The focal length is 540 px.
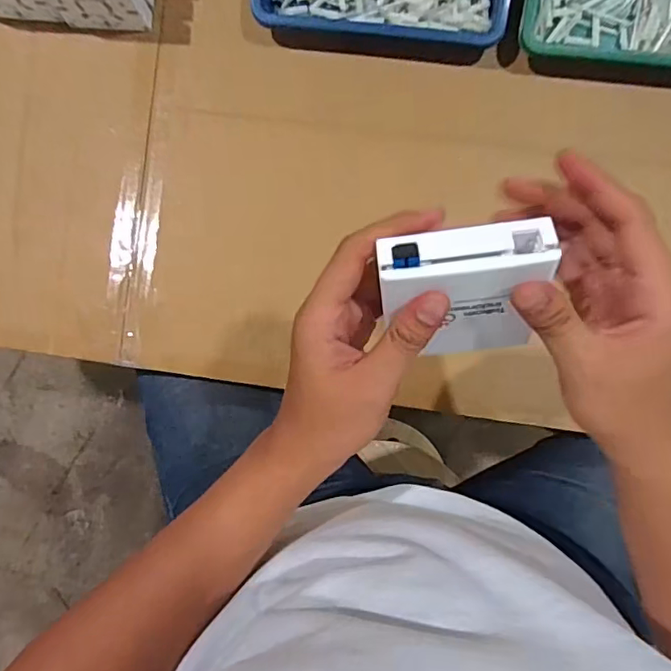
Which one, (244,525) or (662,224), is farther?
(662,224)

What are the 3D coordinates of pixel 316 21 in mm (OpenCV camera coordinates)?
(-20, -306, 540)

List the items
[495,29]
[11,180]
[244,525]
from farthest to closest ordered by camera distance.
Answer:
[11,180] → [495,29] → [244,525]

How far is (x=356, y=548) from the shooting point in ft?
1.110

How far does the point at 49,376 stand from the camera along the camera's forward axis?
51.71 inches

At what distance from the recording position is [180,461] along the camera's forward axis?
548mm

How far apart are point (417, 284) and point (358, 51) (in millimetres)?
370

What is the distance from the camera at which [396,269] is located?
26.8 centimetres

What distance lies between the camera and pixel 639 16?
0.519 m

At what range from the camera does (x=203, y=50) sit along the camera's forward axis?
557mm

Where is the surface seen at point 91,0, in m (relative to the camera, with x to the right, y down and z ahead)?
(-0.229, -0.312, 0.512)

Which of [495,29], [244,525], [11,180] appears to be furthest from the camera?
[11,180]

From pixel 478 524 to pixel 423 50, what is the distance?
0.437 metres

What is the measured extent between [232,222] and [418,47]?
25.0 cm

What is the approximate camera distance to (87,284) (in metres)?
0.558

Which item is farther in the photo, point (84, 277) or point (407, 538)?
point (84, 277)

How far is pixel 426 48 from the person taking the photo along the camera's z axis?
53.2 cm

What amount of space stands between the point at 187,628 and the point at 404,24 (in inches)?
21.27

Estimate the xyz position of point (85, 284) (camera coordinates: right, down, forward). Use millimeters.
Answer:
(-262, -52, 559)

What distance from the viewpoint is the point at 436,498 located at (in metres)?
0.410

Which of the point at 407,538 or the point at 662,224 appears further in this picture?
the point at 662,224

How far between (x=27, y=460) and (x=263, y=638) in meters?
1.223

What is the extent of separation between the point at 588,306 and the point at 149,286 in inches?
16.53
